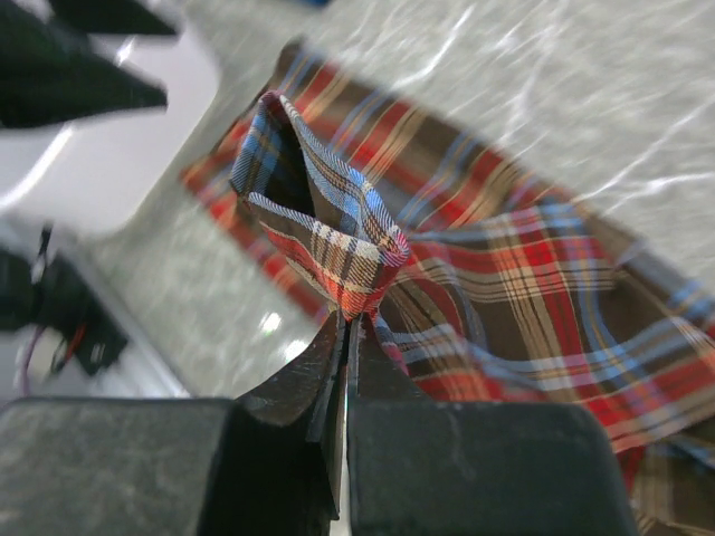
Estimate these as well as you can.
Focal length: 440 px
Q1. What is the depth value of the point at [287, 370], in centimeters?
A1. 9.3 centimeters.

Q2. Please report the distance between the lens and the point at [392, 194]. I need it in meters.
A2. 0.448 meters.

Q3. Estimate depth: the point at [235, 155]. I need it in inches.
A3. 21.6 inches.

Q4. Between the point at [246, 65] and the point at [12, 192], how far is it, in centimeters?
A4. 32.3 centimeters.

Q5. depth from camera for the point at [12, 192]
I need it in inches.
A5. 17.6 inches.

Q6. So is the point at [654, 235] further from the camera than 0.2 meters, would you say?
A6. Yes.

